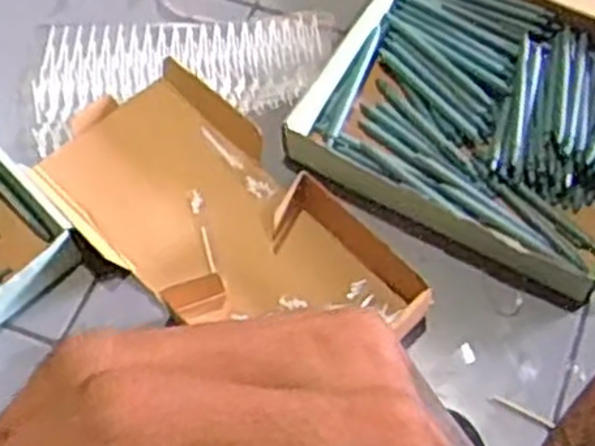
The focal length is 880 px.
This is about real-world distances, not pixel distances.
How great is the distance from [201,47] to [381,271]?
31.3 cm

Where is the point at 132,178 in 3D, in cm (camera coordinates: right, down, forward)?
(-14.9, -4.1, 79.8)

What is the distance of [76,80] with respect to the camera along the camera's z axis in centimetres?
87.5

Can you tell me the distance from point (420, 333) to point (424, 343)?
1.0cm

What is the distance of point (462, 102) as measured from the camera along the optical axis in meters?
0.807

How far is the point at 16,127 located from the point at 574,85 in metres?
0.526

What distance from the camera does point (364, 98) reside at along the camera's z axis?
829mm

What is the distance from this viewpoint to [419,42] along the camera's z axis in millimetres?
837

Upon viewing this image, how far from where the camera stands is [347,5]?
34.57 inches

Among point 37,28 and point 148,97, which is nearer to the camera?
point 148,97

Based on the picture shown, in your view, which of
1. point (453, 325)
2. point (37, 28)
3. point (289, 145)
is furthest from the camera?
point (37, 28)

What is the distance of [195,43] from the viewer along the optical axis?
0.887 m

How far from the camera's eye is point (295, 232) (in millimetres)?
763

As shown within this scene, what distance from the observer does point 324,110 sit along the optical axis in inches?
32.17

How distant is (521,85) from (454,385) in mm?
283

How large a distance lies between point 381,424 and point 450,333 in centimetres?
57.6

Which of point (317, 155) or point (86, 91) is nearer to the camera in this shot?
point (317, 155)

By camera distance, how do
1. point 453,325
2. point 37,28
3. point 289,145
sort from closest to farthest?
1. point 453,325
2. point 289,145
3. point 37,28

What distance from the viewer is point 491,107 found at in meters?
0.797

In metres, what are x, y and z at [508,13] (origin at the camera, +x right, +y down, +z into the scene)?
(0.200, -0.199, 0.824)

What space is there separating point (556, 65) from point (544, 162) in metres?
0.097

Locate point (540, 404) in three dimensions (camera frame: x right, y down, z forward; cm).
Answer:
(19.0, 14.2, 68.6)

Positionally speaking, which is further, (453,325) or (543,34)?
(543,34)
